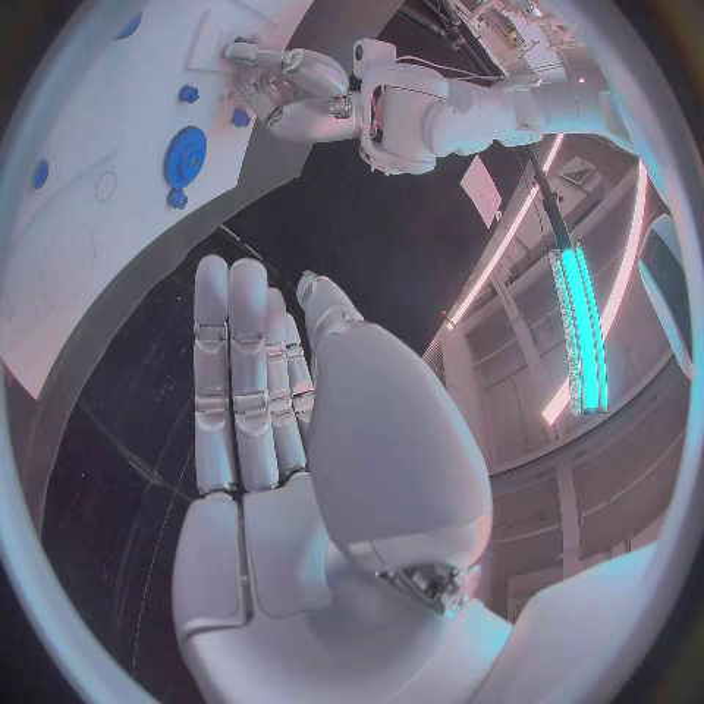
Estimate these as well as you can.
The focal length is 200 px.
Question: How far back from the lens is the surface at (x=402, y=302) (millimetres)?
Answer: 1103

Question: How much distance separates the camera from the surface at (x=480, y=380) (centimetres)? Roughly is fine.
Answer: 256

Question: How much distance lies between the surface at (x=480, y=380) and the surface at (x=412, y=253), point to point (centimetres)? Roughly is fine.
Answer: 241

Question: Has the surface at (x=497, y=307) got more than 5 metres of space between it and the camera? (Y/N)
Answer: N

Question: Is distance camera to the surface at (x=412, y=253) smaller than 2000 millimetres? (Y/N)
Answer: Y

